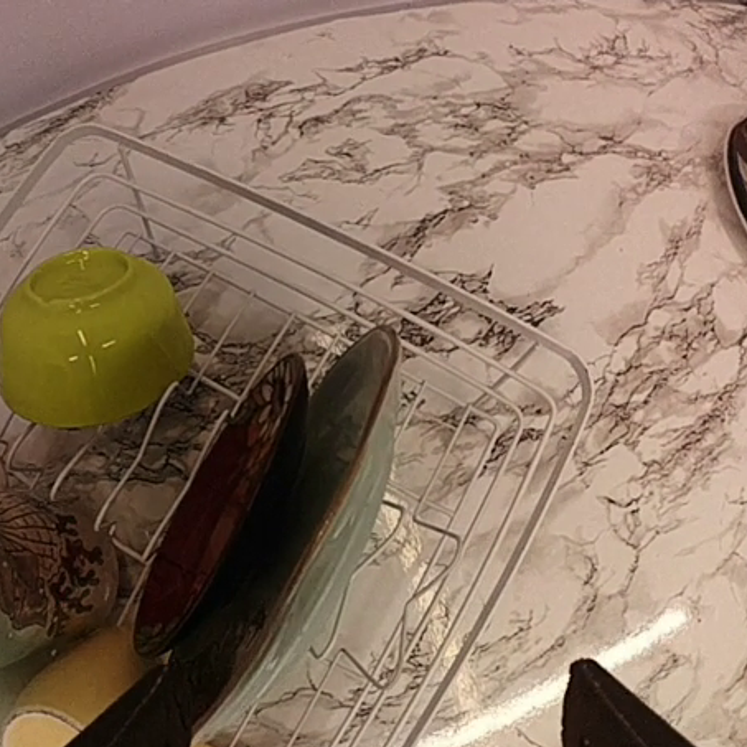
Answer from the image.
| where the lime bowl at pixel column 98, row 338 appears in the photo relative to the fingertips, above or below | Above. |
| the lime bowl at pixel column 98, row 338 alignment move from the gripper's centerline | 0.126 metres to the left, 0.018 metres up. |
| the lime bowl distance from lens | 0.234 metres. |
